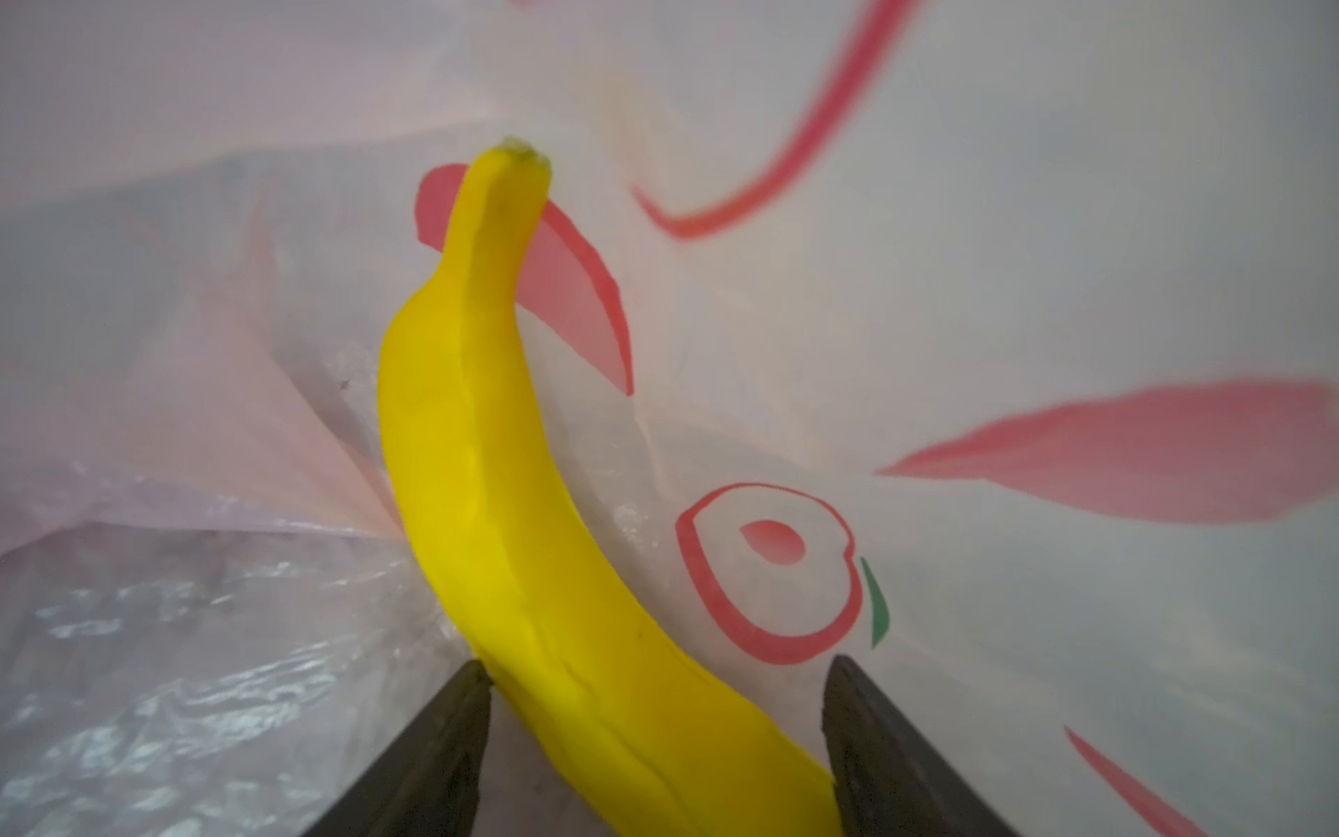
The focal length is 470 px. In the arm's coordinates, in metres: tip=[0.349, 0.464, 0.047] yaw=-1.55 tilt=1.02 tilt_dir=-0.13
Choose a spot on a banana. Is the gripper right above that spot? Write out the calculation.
Banana: pixel (671, 754)
Where the gripper would land: (630, 686)
Offset right in the picture ≈ 0.002 m
Offset up in the picture ≈ -0.011 m
Picture right, in the arm's axes = (cos(yaw), sin(yaw)) = (cos(-1.55), sin(-1.55)) = (0.021, -1.000)
Picture up, in the arm's axes = (-sin(yaw), cos(yaw)) = (1.000, 0.021)
Move = offset right · picture right + offset up · picture up = 0.002 · (0.021, -1.000) + (-0.011) · (1.000, 0.021) = (-0.011, -0.002) m
Goal = tip + move = (0.349, 0.464) + (-0.011, -0.002) = (0.338, 0.462) m
Distance to move = √((-0.011)² + (-0.002)²) = 0.011 m
Lined up (within 0.02 m)? 0.011 < 0.02, so yes
